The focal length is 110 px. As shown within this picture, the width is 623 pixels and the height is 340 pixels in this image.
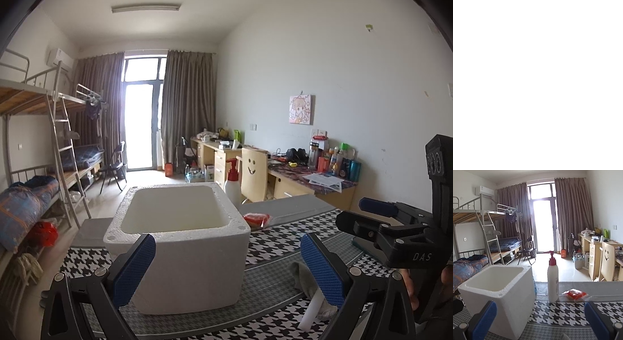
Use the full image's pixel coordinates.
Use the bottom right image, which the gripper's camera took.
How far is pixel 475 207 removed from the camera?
2757mm

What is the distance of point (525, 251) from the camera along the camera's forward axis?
123.30 inches

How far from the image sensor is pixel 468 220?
2.325 meters

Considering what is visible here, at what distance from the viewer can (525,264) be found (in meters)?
3.155

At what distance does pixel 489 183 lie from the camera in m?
3.301

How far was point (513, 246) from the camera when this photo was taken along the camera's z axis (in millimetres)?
3368

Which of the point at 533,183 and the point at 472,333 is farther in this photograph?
the point at 533,183

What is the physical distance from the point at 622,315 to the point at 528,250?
2948mm

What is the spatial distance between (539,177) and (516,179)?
0.861 meters

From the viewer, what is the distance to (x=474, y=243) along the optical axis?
9.407 feet

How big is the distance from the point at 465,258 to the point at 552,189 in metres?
3.469

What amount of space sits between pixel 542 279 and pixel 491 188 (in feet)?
12.331

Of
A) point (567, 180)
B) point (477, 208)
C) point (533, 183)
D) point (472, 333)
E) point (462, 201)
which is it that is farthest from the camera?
point (533, 183)

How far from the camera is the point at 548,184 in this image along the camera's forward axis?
3493 mm

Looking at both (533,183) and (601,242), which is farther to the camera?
(533,183)

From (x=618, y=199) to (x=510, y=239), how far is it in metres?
3.418

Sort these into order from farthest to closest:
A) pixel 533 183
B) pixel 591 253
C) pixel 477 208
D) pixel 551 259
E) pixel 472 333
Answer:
pixel 533 183 → pixel 477 208 → pixel 591 253 → pixel 551 259 → pixel 472 333

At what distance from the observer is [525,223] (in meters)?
3.792

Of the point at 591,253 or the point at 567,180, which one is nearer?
the point at 591,253

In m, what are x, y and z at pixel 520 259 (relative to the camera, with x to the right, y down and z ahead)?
(-0.537, 0.127, 3.345)

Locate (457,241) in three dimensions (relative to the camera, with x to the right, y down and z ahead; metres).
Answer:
(-1.963, -0.401, 2.227)

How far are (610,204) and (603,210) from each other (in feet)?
1.560

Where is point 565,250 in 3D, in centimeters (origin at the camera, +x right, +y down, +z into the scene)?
(87.8, -16.8, 351.5)
